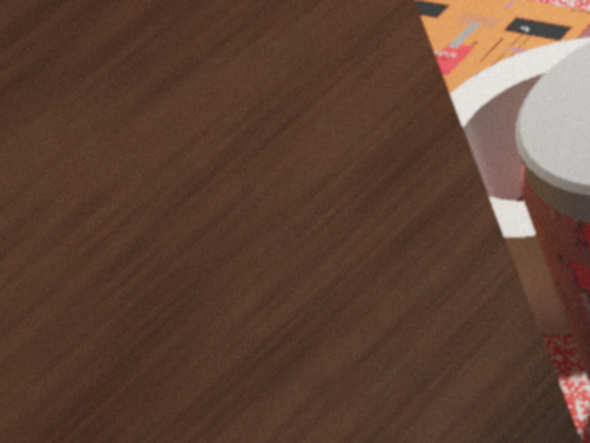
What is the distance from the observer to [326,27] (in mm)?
391

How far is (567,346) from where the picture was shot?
59.1cm

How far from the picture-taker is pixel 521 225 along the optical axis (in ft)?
1.880

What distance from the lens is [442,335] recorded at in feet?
1.465

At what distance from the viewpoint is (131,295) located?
37.5cm

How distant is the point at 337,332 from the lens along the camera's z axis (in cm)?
42.0

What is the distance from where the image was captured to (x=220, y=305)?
39.3 centimetres

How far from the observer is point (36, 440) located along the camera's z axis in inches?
14.54

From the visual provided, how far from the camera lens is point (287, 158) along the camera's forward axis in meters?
0.394
